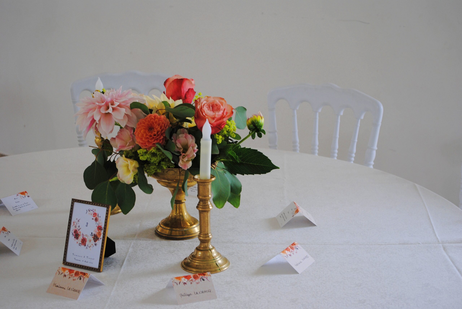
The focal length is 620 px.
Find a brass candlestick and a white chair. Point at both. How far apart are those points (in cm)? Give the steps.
Brass candlestick: at (205, 247), depth ~ 122.2 cm
White chair: at (338, 106), depth ~ 217.5 cm
Offset across the image ~ 55.7 cm
Depth offset = 217.5 - 122.2 = 95.3 cm
Straight-line distance = sqrt(offset across the image**2 + depth offset**2) = sqrt(55.7**2 + 95.3**2) = 110.4 cm
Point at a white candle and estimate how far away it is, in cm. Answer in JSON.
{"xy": [205, 151], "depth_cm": 111.1}
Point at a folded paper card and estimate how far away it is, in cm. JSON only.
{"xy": [70, 282], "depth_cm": 118.4}
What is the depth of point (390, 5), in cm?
277.6
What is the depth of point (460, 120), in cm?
285.9
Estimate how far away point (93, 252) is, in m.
1.245
